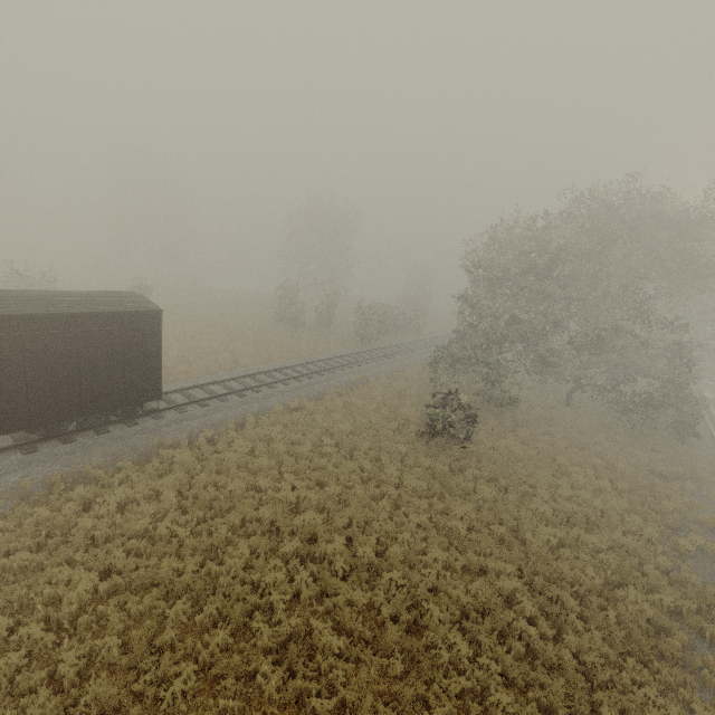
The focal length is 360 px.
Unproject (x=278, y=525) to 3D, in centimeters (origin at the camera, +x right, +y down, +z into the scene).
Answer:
(-245, 522, 1111)

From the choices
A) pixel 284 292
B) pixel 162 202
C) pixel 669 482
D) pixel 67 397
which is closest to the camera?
pixel 67 397

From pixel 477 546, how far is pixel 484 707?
441 centimetres

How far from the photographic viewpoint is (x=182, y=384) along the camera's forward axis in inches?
745

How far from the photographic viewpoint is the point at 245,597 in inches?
343

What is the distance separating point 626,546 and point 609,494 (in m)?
3.68

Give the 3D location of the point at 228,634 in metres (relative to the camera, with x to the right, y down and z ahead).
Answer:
(-2.86, 6.14, 7.93)

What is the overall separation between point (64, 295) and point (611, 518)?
21.4m

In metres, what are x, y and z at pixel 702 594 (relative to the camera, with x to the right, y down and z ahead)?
(10.38, 7.15, 10.77)

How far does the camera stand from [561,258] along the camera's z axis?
18.7 metres

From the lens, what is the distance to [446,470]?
15.5 meters

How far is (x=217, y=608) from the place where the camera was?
27.8 feet

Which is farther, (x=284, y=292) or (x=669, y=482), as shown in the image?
(x=284, y=292)

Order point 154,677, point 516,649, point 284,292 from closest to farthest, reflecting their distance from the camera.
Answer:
point 154,677, point 516,649, point 284,292

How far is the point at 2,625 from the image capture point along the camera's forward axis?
23.5ft

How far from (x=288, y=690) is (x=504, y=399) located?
58.1ft

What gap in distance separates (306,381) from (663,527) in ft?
58.6

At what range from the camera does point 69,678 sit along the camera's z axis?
671 centimetres

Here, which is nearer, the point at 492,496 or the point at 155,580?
the point at 155,580

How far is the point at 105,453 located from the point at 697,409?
3289cm

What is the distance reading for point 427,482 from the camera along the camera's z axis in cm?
1455

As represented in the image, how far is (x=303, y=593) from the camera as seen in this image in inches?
354

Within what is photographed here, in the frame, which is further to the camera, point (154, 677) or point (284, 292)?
point (284, 292)
